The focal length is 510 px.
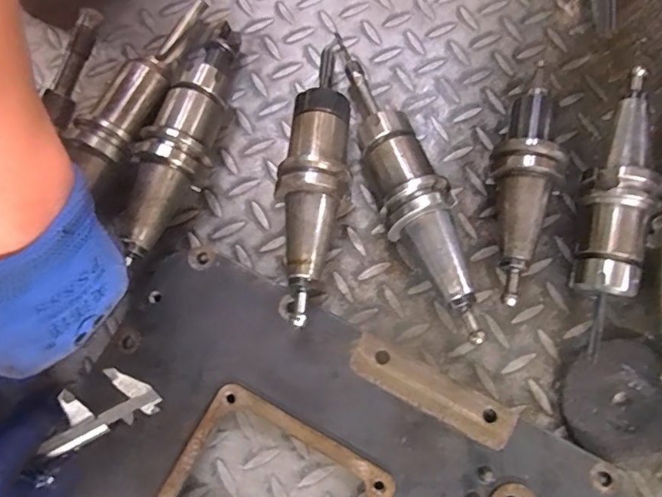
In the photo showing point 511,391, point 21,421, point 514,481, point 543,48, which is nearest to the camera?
point 21,421

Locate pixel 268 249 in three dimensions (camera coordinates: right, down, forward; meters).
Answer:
(-0.053, 0.001, 0.440)

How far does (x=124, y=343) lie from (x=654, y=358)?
0.415 m

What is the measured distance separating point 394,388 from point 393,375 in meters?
0.010

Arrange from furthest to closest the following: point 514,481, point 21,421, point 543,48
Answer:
point 543,48, point 514,481, point 21,421

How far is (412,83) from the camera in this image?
47.4 centimetres

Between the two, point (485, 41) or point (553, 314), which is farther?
point (485, 41)

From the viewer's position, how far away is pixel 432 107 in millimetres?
466

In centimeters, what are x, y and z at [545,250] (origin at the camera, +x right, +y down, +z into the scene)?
(18.2, 0.2, 42.6)

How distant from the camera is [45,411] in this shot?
1.081ft

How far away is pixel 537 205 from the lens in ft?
1.286

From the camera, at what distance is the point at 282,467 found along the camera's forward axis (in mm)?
392

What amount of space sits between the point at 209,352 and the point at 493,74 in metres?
0.353

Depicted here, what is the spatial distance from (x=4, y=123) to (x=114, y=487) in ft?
0.895

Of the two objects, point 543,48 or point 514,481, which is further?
point 543,48

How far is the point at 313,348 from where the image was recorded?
395mm

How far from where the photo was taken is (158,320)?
411mm

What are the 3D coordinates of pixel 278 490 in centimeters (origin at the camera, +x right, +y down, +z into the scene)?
(-3.9, 18.3, 38.9)

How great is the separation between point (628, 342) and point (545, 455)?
11.4cm

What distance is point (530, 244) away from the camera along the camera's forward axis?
0.386m

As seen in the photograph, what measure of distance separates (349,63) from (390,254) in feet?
0.577

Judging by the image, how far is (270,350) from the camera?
399 millimetres
